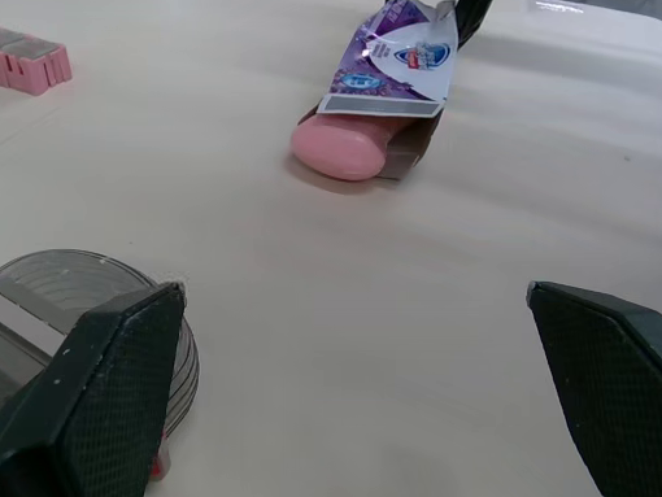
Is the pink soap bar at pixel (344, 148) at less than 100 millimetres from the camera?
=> no
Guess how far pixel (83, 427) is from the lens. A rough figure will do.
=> ~59 millimetres
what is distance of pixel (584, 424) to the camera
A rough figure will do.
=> ~82 millimetres
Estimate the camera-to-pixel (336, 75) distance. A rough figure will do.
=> ~269 millimetres
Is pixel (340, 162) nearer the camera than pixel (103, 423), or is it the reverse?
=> pixel (103, 423)
